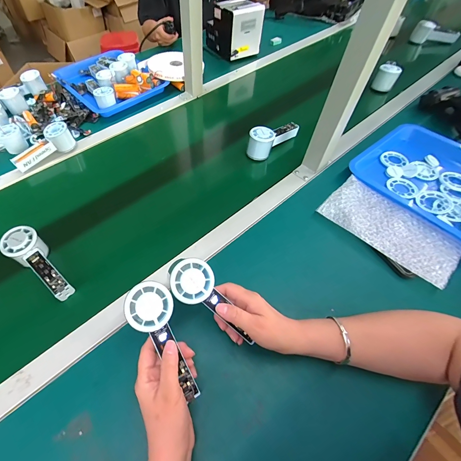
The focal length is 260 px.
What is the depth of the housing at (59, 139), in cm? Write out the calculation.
Edge pixels: (51, 123), (68, 152)
Physical size ≈ 8.7 cm
Apparent size = √((68 - 51)² + (152 - 123)²) = 34 px
Depth = focal length × physical size / apparent size = 260 × 8.7 / 34 = 66.5 cm
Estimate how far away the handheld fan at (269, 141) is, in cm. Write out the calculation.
Edge pixels: (248, 140), (296, 135)
Physical size ≈ 11.8 cm
Apparent size = √((296 - 248)² + (140 - 135)²) = 48 px
Depth = focal length × physical size / apparent size = 260 × 11.8 / 48 = 63.9 cm
